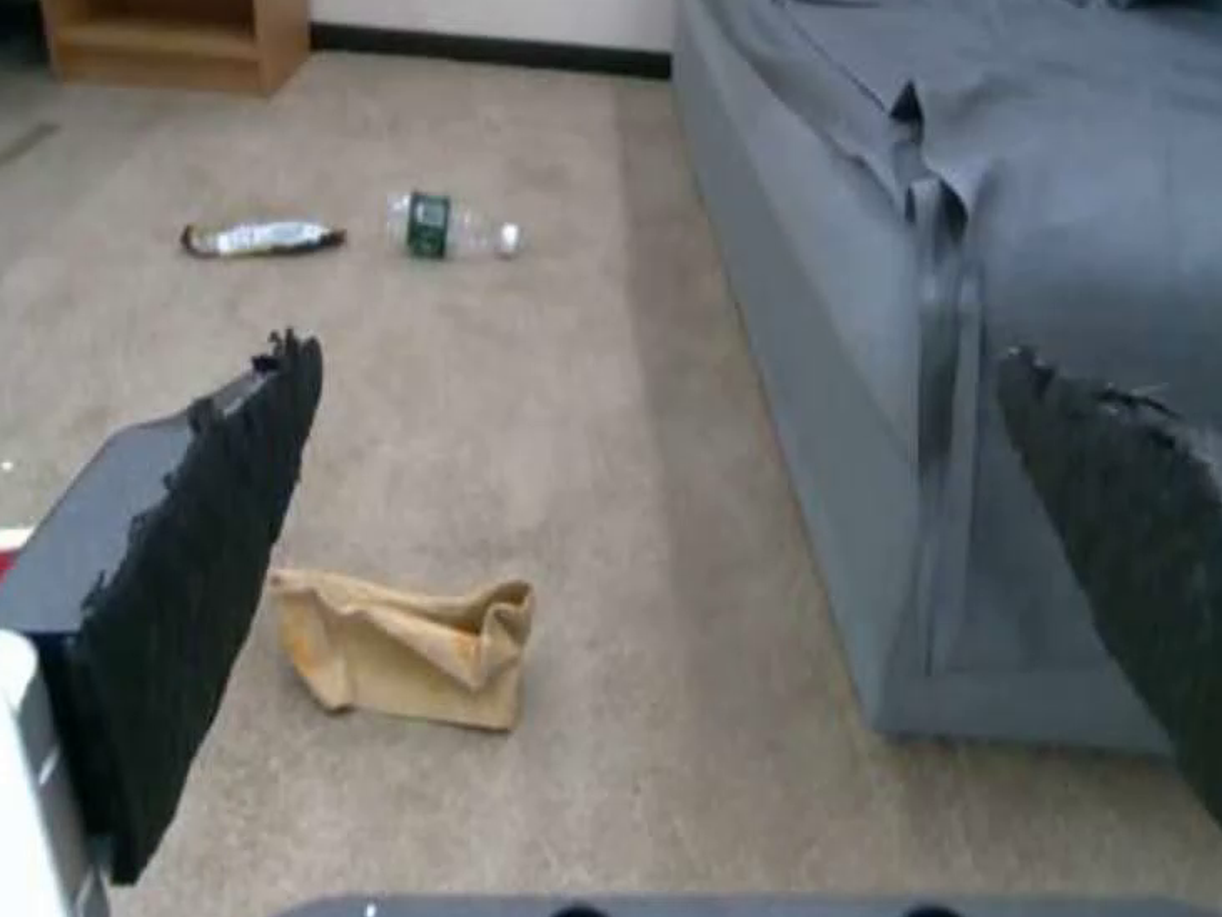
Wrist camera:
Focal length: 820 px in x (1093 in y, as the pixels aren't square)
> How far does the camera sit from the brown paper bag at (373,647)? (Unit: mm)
567 mm from the camera.
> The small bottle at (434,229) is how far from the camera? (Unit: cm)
108.6 cm, roughly.
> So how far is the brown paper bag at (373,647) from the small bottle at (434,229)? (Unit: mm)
Roughly 597 mm in a straight line.
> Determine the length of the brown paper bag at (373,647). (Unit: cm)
Somewhere around 16.6 cm.
